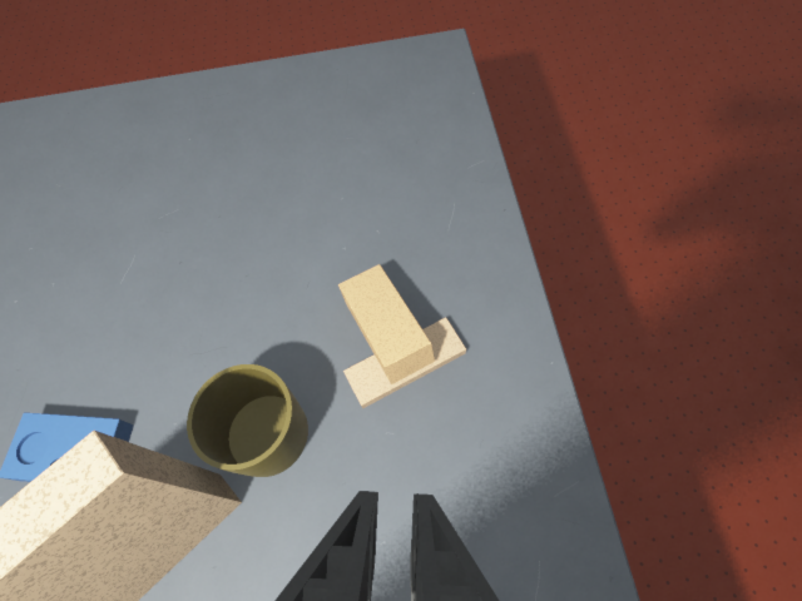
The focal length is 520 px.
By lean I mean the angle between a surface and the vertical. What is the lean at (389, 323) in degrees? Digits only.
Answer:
80
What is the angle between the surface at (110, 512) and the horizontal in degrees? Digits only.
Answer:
90
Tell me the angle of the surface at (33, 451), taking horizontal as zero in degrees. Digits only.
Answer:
1
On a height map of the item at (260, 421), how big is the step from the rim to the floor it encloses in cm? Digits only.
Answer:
6.7
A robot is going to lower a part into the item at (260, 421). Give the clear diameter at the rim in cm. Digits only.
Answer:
7.3
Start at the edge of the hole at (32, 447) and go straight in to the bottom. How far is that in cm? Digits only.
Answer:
0.4
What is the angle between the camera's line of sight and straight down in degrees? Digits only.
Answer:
26
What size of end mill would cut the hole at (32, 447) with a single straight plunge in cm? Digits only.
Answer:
2.8
